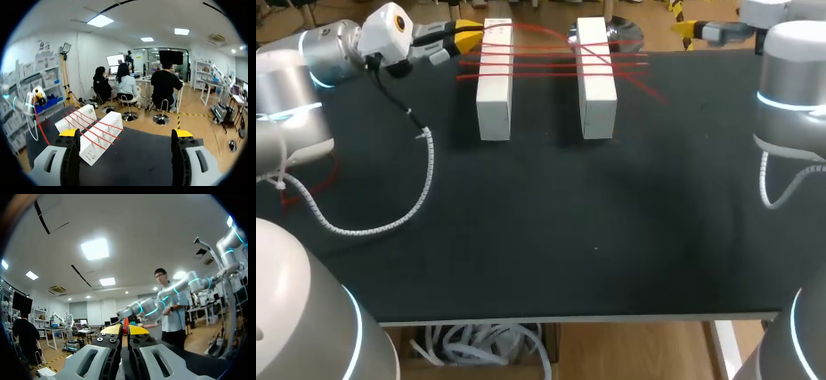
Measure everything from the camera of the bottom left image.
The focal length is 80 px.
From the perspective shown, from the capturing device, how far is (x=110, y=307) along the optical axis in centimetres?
500.1

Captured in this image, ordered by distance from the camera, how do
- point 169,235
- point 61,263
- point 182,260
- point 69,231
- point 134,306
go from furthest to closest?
point 182,260, point 61,263, point 169,235, point 69,231, point 134,306

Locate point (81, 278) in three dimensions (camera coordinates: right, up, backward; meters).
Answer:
(-1.676, 0.437, -2.776)

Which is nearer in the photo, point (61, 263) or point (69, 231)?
point (69, 231)

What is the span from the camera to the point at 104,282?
3379 millimetres

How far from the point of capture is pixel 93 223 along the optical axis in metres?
1.08

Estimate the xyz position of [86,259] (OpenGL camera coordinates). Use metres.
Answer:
(-1.086, 0.828, -1.962)

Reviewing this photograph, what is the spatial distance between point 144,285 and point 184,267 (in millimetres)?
2328

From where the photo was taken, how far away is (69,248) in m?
1.41

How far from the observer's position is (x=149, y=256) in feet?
7.47

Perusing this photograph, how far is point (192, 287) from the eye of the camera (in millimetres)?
489

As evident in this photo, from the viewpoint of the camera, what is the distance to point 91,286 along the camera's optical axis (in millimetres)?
3605

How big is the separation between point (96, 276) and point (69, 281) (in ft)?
3.94

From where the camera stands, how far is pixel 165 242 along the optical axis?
5.713 ft

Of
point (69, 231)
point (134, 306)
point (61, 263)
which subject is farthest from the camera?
point (61, 263)

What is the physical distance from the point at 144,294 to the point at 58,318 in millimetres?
4869

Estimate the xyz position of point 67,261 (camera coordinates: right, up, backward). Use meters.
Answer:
(-1.643, 0.803, -1.773)

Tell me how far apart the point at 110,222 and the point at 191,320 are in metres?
4.52

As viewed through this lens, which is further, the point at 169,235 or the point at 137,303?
the point at 169,235

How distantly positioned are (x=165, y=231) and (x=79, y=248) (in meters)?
2.07

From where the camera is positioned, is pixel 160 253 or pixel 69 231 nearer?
pixel 69 231

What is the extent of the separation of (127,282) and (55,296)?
14.655 feet

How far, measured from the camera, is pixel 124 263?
2482mm
